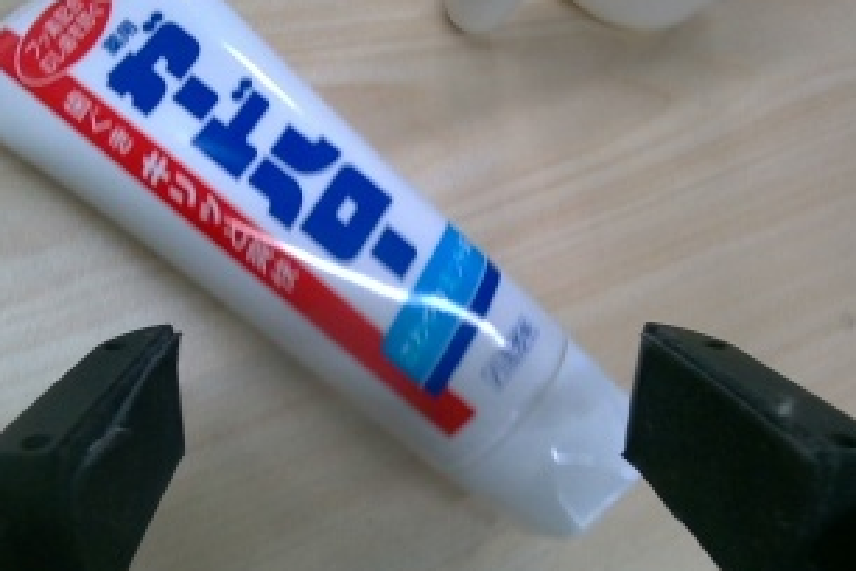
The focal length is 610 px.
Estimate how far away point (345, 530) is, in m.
0.138
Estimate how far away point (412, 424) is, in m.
0.116
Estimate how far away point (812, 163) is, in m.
0.204
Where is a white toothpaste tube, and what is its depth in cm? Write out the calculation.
Pixel: (121, 79)
Opposite edges: (250, 320), (373, 153)
Apparent span = sqrt((373 - 250)^2 + (320 - 153)^2) = 207 px
True span: about 4.0 cm
Depth = focal length * true span / apparent span = 610 * 4.0 / 207 = 11.8 cm
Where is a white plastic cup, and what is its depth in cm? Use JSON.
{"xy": [636, 15], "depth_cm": 17.5}
